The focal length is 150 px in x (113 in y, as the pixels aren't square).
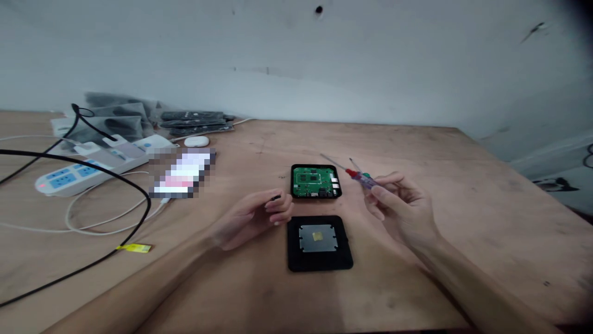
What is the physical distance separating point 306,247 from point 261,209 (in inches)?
4.55

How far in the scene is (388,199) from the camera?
18.9 centimetres

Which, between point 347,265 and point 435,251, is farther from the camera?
point 347,265

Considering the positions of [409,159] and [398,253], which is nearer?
[398,253]

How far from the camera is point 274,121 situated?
505 mm

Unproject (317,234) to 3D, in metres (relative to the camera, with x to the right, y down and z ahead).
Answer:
(0.038, 0.155, 0.259)

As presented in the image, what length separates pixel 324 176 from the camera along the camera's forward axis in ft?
1.15

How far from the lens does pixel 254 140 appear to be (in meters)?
0.43

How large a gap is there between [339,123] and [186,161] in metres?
0.49

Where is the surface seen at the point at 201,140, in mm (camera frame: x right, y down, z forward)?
(-259, -100, 400)

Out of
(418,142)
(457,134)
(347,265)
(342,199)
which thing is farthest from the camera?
(457,134)

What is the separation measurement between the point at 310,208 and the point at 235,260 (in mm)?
168

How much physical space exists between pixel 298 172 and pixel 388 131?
40.4 centimetres

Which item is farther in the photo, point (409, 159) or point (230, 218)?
point (409, 159)

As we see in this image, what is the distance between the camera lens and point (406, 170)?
1.302 ft

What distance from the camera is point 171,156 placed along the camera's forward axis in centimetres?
33.0

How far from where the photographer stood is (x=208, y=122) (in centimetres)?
41.8

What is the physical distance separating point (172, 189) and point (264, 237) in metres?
0.26

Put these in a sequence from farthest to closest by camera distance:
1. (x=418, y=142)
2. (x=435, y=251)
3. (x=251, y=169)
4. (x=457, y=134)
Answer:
(x=457, y=134), (x=418, y=142), (x=251, y=169), (x=435, y=251)

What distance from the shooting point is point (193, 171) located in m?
0.36

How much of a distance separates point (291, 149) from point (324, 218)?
0.818ft

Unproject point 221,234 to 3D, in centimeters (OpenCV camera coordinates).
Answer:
(-9.8, 11.6, 19.4)

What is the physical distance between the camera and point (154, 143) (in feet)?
1.23
